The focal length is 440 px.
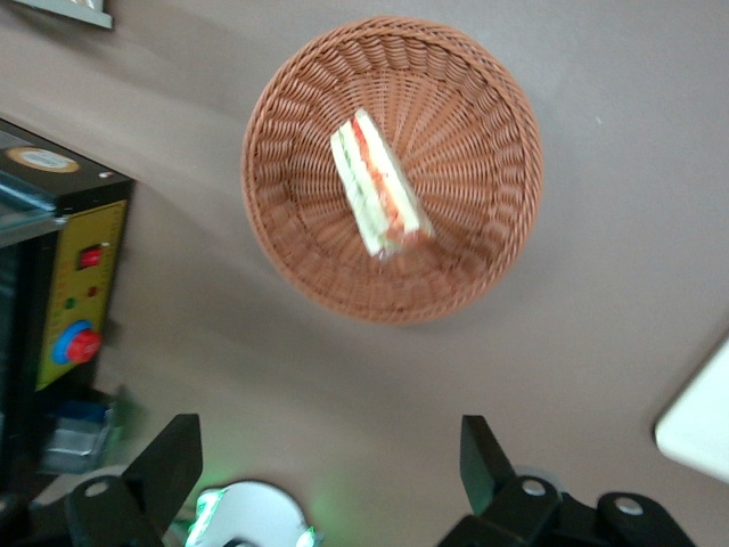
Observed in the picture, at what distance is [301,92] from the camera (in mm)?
433

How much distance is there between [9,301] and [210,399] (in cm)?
27.4

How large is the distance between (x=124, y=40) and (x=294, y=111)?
0.21m

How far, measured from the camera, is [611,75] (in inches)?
16.43

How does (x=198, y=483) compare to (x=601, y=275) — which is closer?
(x=601, y=275)

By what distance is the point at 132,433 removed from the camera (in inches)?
26.24

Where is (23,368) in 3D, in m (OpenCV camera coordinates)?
(-0.371, 0.096, 0.473)

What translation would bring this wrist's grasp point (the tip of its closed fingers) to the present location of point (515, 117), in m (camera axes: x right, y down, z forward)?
(0.144, -0.196, 0.229)

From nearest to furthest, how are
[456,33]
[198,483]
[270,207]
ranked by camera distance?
1. [456,33]
2. [270,207]
3. [198,483]

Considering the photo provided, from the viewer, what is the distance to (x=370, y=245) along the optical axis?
37.9cm

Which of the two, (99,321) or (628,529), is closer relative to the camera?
(628,529)

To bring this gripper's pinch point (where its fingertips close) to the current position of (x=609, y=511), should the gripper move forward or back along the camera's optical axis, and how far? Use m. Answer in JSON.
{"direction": "back", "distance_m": 0.070}

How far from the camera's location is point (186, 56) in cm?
46.7

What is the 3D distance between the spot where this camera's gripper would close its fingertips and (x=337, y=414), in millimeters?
457

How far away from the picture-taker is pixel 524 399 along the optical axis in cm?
55.1

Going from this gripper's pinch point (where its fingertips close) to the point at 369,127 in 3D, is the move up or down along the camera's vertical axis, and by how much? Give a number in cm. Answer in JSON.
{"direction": "up", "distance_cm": 19.8}

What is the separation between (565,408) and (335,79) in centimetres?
46.8

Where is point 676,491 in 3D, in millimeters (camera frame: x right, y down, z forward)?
(397, 273, 566)

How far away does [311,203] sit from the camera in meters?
0.49

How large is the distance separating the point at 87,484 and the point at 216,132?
1.484 feet

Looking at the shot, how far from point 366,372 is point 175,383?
0.28 m

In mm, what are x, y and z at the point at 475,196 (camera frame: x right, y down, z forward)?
(113, -87, 462)

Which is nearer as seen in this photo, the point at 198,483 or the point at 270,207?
the point at 270,207

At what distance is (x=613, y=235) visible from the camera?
0.47 metres

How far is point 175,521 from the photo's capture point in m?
0.72

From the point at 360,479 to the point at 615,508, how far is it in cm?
59.4

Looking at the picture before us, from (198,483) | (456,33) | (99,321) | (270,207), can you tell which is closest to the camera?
(456,33)
